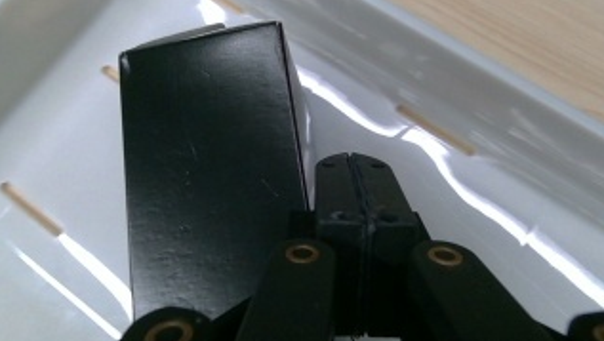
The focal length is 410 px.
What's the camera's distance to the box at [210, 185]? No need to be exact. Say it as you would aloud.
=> one hundred fifteen millimetres
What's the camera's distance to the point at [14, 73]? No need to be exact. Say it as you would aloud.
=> one hundred seventy millimetres
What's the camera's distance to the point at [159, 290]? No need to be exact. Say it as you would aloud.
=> ninety-six millimetres
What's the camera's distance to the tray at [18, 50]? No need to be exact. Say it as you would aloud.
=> one hundred sixty-six millimetres
